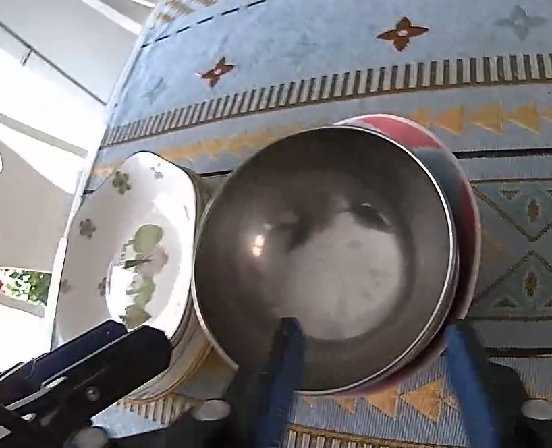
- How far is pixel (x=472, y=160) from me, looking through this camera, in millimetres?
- ~251 mm
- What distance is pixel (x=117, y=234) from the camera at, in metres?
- ~0.375 m
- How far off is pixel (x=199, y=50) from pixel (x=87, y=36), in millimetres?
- ~879 mm
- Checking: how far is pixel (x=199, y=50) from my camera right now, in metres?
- ~0.465 m
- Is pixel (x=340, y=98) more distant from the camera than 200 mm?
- yes
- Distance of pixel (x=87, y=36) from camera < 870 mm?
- no
